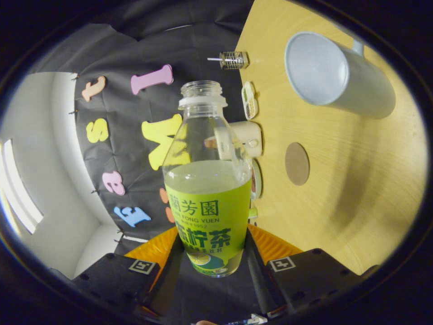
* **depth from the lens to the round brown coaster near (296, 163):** 355 millimetres
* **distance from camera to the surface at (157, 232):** 1099 millimetres
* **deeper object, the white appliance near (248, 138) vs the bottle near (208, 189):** the white appliance
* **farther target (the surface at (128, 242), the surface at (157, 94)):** the surface at (128, 242)
